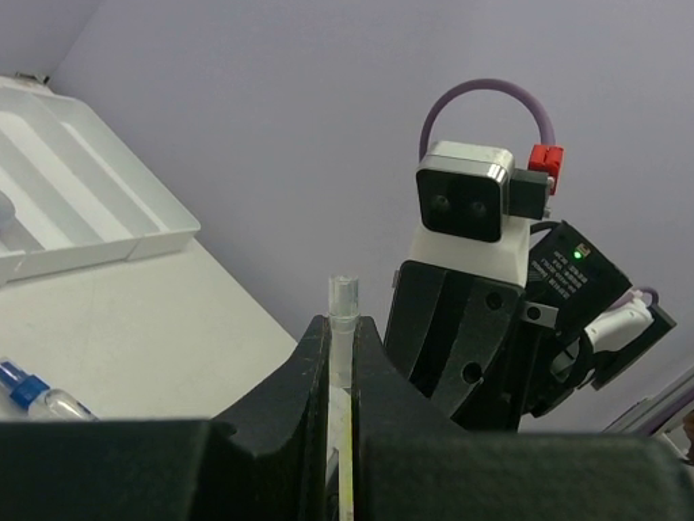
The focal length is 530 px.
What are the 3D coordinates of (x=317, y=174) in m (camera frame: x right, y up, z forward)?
(-0.043, 0.130, 0.807)

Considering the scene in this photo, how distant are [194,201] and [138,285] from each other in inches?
10.48

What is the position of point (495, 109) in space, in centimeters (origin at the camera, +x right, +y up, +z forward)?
(20.7, 21.0, 72.8)

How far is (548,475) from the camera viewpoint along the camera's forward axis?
0.032 metres

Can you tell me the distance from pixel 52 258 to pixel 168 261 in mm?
200

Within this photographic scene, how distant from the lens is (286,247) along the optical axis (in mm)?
835

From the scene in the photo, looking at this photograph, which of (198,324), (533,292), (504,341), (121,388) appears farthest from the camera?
(198,324)

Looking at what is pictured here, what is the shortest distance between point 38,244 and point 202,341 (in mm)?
205

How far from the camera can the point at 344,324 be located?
136 millimetres

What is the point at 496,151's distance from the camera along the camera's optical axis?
0.758 ft

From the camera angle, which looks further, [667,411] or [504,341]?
[667,411]

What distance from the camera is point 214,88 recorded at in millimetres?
831

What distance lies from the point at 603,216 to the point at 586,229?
29mm

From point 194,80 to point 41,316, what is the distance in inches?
19.01

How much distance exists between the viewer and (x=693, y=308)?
0.685m

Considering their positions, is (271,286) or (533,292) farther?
(271,286)

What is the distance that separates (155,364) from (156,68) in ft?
1.716

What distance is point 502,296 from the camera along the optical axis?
22.1 centimetres

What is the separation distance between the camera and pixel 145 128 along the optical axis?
0.870m

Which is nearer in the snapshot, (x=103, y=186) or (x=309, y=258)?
(x=103, y=186)

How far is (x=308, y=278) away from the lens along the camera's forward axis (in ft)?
2.732

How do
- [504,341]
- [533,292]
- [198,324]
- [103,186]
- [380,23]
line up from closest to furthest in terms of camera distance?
[504,341], [533,292], [198,324], [103,186], [380,23]

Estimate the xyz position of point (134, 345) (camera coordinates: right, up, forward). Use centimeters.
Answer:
(-21.7, -8.7, 54.7)
